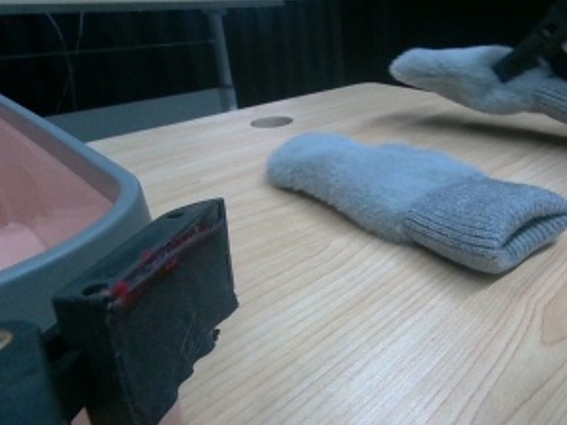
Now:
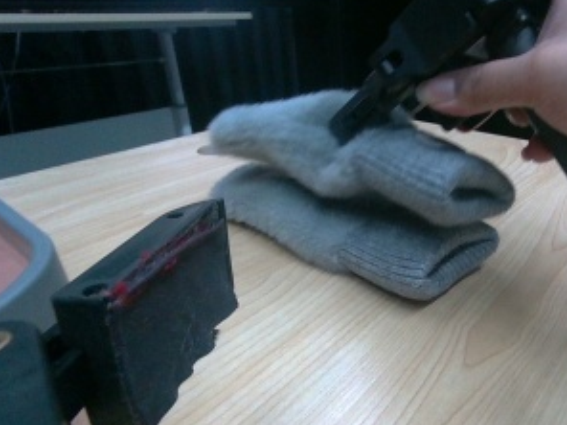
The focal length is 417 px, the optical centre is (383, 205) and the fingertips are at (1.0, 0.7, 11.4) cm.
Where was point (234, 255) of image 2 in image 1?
[293, 222]
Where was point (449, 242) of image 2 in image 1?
[523, 212]
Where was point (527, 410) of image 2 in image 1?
out of view
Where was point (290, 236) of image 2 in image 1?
[350, 204]
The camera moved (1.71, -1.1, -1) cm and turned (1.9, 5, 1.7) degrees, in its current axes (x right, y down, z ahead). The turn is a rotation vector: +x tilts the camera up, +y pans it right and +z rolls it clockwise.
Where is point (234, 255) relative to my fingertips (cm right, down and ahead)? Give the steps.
In image 1: (293, 222)
Lens distortion: small
Without the rotation = (293, 222) rotated by (-1.9, -5, -1.7) degrees = (255, 240)
Parallax in x = 255 − 234 = 21 px
Pixels from centre = 255 − 383 = -128 px
Depth = (focal length × move right − pixels from centre × move ahead) ÷ parallax = (417 × 1.71 − (-128) × (-1)) ÷ 21 = (713.07 − 128) ÷ 21 = 585.07 ÷ 21 = 27.9 cm
Right of the camera = (x − centre x) × depth ÷ focal length = (234 − 383) × 27.9 ÷ 417 = -10.0 cm
Down from the camera = (y − centre y) × depth ÷ focal length = (255 − 205) × 27.9 ÷ 417 = 3.3 cm
Offset = (right, down, depth) − fingertips = (-10.0, 3.3, 27.9) − (1.0, 0.7, 11.4) = (-11.0, 2.6, 16.5) cm
Is that point where the fingertips would close? no
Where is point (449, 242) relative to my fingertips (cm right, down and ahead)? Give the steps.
In image 1: (523, 212)
Lens distortion: small
Without the rotation = (523, 212) rotated by (-1.9, -5, -1.7) degrees = (484, 222)
Parallax in x = 484 − 449 = 35 px
Pixels from centre = 484 − 383 = 101 px
Depth = (focal length × move right − pixels from centre × move ahead) ÷ parallax = (417 × 1.71 − 101 × (-1)) ÷ 35 = (713.07 − (-101)) ÷ 35 = 814.07 ÷ 35 = 23.3 cm
Right of the camera = (x − centre x) × depth ÷ focal length = (449 − 383) × 23.3 ÷ 417 = 3.7 cm
Down from the camera = (y − centre y) × depth ÷ focal length = (242 − 205) × 23.3 ÷ 417 = 2.1 cm
Offset = (right, down, depth) − fingertips = (3.7, 2.1, 23.3) − (1.0, 0.7, 11.4) = (2.7, 1.4, 11.9) cm
Is that point where the fingertips would close? no
